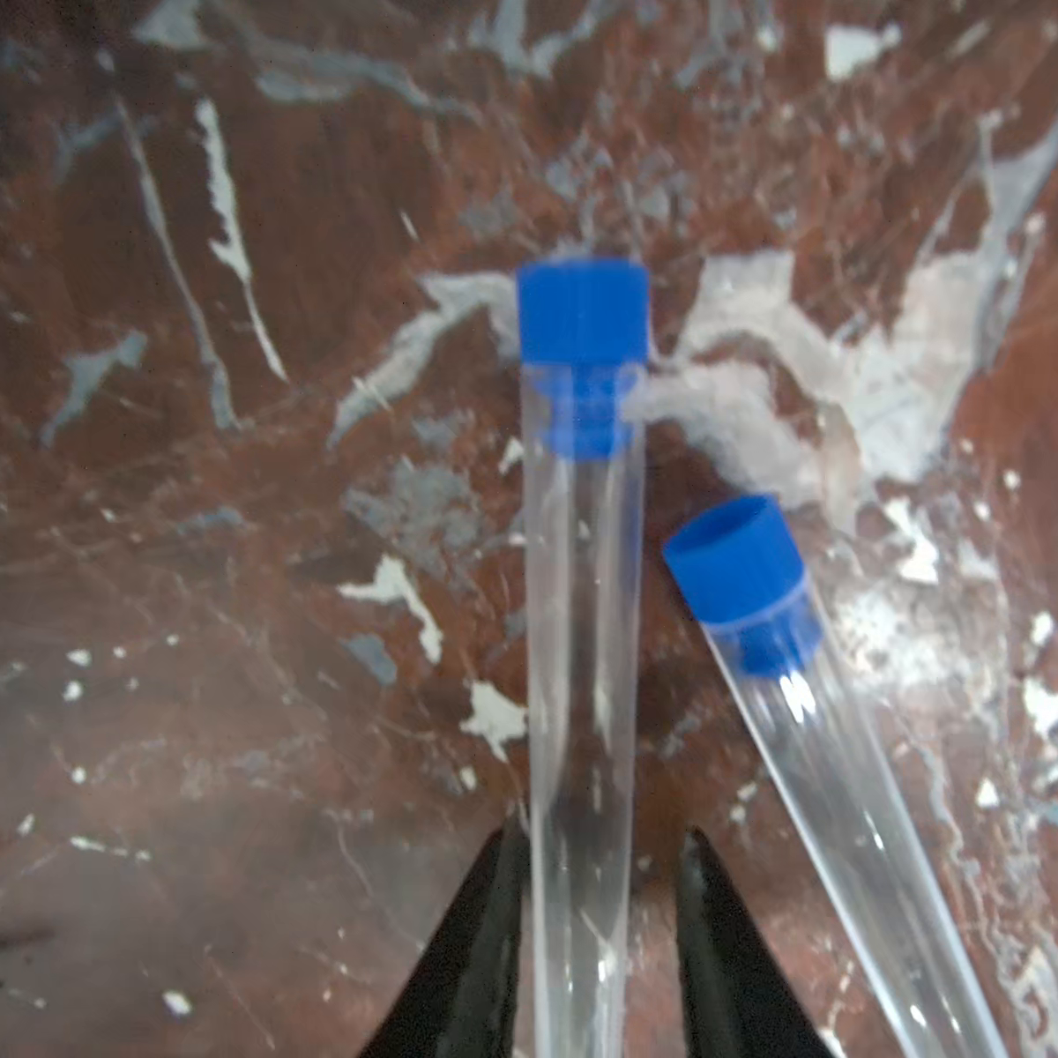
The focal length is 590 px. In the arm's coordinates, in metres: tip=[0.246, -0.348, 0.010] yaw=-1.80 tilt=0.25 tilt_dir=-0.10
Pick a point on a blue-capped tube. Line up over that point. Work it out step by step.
Blue-capped tube: at (732, 556)
Where the gripper would land: (591, 869)
Offset right in the picture ≈ 0.018 m
Offset up in the picture ≈ 0.051 m
Picture right, in the arm's axes = (cos(yaw), sin(yaw)) = (cos(-1.80), sin(-1.80)) = (-0.227, -0.974)
Picture up, in the arm's axes = (-sin(yaw), cos(yaw)) = (0.974, -0.227)
Move = offset right × picture right + offset up × picture up = 0.018 × (-0.227, -0.974) + 0.051 × (0.974, -0.227) = (0.046, -0.029) m
New position = tip + move = (0.246, -0.348) + (0.046, -0.029) = (0.292, -0.377) m
Distance to move = √(0.046² + (-0.029)²) = 0.054 m
Lined up to begin with (within 0.02 m)? 0.054 ≥ 0.02, so no
